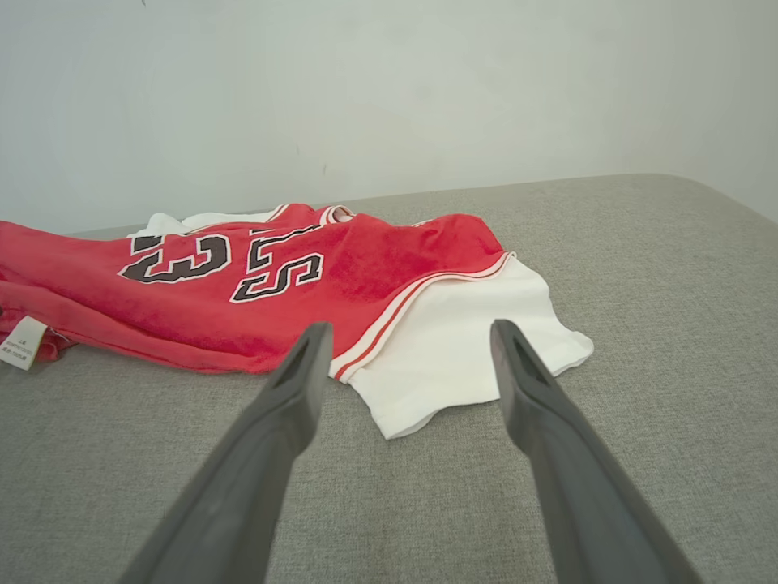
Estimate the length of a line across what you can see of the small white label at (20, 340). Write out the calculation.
Real size ≈ 3.4 cm
Endpoints: (10, 363), (31, 317)
Apparent size = √((31 - 10)² + (363 - 317)²) = 51 px
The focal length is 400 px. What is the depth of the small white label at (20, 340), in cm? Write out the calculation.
Distance from the camera = focal length × real size / apparent size = 400 × 3.4 / 51 = 26.7 cm
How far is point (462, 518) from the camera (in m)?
0.180
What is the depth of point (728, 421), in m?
0.203
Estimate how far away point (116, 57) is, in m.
0.531
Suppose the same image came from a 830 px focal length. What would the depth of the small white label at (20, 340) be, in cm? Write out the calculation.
Distance from the camera = focal length × real size / apparent size = 830 × 3.4 / 51 = 55.3 cm
